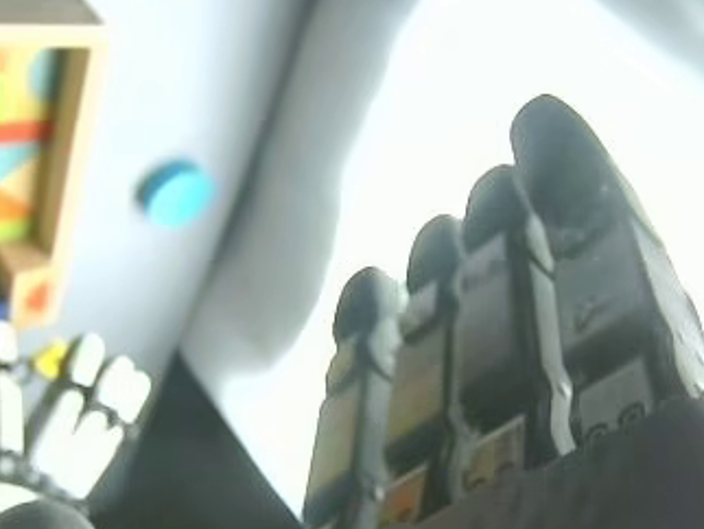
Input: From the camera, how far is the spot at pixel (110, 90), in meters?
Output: 0.506 meters, roughly.
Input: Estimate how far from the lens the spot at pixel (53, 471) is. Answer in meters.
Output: Roughly 0.436 meters.
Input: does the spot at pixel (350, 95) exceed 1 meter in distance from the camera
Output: No
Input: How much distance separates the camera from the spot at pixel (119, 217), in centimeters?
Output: Roughly 59.0 centimeters from the viewpoint.
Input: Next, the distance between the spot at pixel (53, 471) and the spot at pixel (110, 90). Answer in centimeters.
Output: Best guess: 25.6 centimeters.
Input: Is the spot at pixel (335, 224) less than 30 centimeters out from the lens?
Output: No
